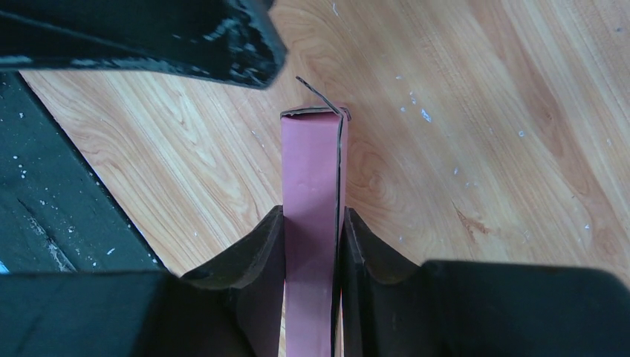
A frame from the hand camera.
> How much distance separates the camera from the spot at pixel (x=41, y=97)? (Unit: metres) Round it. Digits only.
0.22
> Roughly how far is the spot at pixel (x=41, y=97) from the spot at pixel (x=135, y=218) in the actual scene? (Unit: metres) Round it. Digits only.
0.10
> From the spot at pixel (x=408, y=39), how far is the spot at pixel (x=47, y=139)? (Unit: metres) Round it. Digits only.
0.25
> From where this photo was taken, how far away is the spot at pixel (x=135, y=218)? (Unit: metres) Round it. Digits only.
0.23
